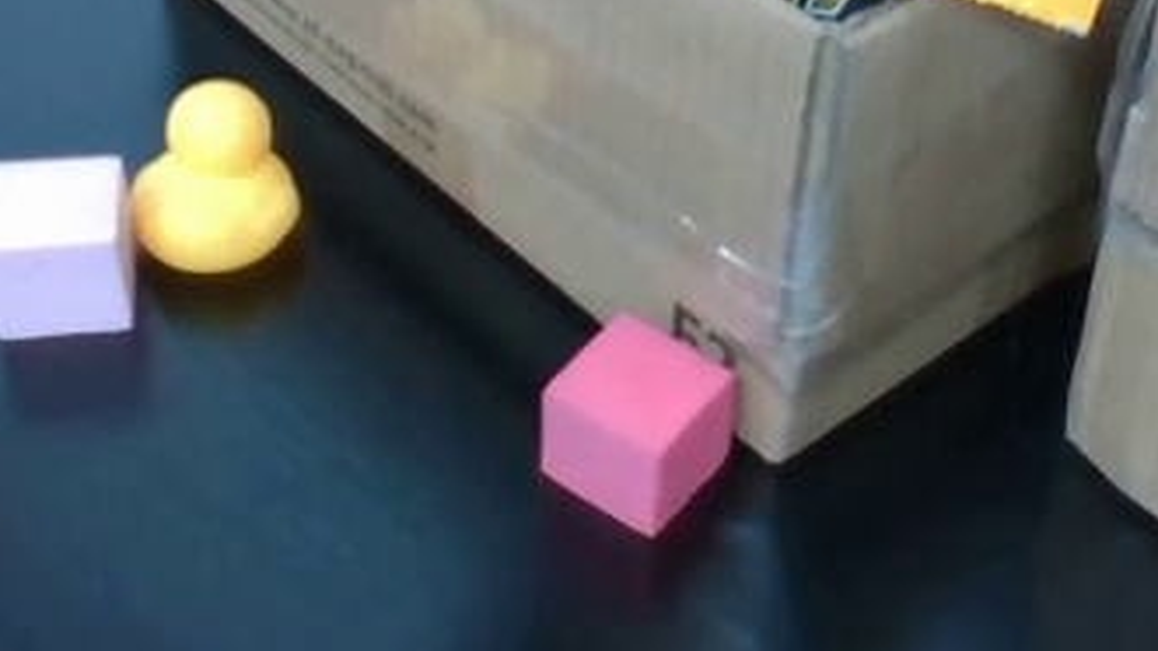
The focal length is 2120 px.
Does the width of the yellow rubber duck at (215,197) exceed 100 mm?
Nope
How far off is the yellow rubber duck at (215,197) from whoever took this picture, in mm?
About 607 mm
